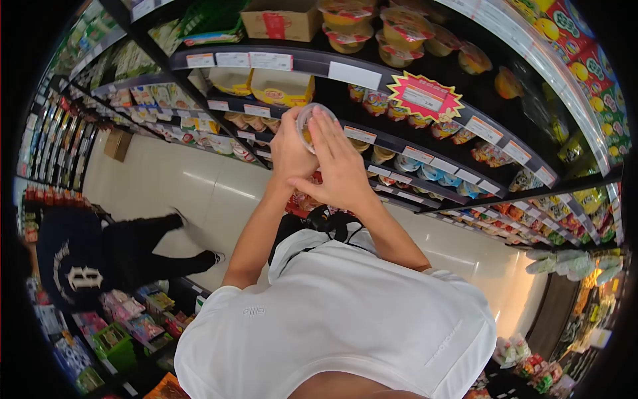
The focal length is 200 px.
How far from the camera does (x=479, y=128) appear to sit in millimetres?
317

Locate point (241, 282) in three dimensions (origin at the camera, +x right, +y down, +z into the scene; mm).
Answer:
(-157, 154, 334)

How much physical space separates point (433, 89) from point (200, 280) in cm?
170.9

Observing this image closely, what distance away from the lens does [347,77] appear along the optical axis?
32.5cm

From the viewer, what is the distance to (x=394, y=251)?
1.218 feet

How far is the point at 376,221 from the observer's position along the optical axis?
13.73 inches

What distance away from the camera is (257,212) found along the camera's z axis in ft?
1.156

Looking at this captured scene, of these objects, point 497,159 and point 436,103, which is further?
point 497,159

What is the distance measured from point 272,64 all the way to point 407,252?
18.30 inches

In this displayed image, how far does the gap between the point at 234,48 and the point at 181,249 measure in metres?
1.366

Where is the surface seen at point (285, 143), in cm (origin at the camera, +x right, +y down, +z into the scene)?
(-6.1, -8.5, 29.7)

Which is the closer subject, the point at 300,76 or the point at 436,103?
the point at 436,103

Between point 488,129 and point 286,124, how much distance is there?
15.82 inches

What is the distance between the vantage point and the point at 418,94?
31.3 centimetres

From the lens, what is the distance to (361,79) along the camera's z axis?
0.325 metres

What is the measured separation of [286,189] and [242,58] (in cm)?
30.0

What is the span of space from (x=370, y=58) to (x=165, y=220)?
57.61 inches

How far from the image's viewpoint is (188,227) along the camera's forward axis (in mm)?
1282

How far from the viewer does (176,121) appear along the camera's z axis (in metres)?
0.945

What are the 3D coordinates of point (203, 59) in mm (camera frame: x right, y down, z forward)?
(-287, -330, 326)
